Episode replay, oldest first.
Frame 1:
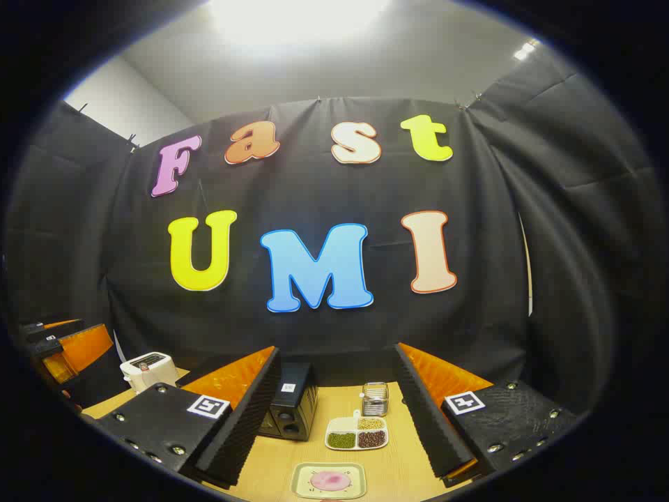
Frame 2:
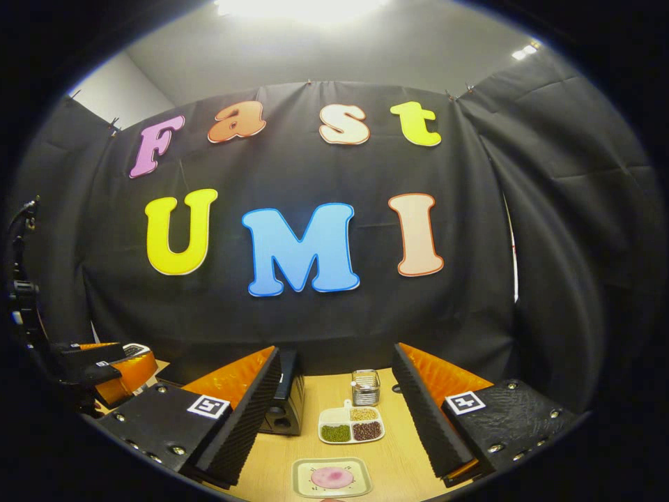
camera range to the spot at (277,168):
65.6 cm
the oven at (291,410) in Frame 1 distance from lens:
33.9 cm
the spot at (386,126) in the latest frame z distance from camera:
68.9 cm
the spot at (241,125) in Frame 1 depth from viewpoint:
75.6 cm
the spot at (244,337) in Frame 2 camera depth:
64.4 cm
